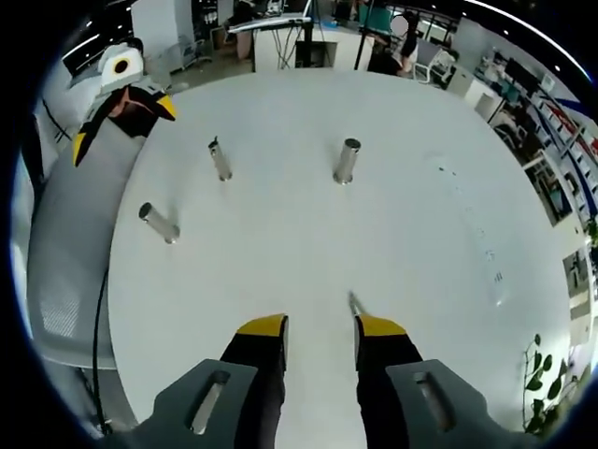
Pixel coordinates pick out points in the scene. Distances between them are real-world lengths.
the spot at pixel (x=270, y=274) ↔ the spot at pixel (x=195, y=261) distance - 9.0 cm.
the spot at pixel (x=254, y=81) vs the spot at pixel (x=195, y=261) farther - The spot at pixel (x=254, y=81).
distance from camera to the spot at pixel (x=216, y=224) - 22.1 cm.
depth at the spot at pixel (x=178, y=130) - 31.0 cm.
